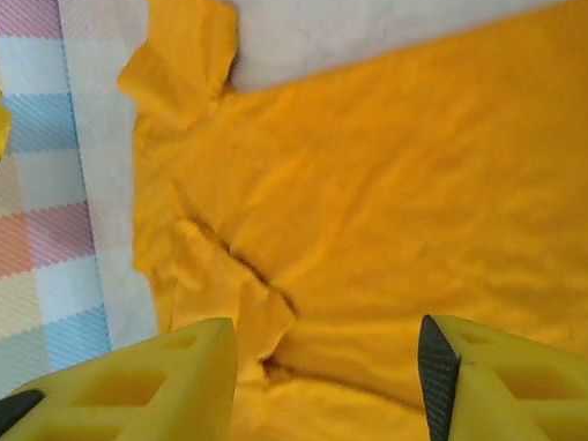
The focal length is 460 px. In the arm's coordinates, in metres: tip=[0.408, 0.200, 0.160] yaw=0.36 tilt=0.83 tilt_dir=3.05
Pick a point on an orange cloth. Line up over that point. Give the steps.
Orange cloth: pixel (493, 176)
Where the gripper would land: (563, 217)
Error right in the image ~ -0.031 m
Error up in the image ~ 0.015 m
Image right, in the arm's axes = (cos(yaw), sin(yaw)) = (cos(0.36), sin(0.36)) = (0.936, 0.352)
Image up, in the arm's axes = (-sin(yaw), cos(yaw)) = (-0.352, 0.936)
Move = error right * image right + error up * image up = -0.031 * (0.936, 0.352) + 0.015 * (-0.352, 0.936) = (-0.034, 0.003) m
Goal = tip + move = (0.408, 0.200) + (-0.034, 0.003) = (0.374, 0.203) m
Distance to move = sqrt((-0.034)**2 + 0.003**2) = 0.034 m
Lined up before the move (within 0.02 m)? 0.034 >= 0.02, so no
